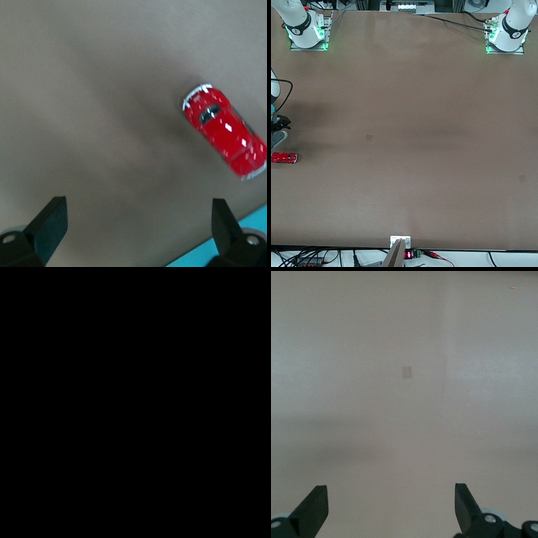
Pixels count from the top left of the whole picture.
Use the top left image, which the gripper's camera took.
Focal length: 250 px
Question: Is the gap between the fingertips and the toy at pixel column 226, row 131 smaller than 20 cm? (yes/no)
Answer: yes

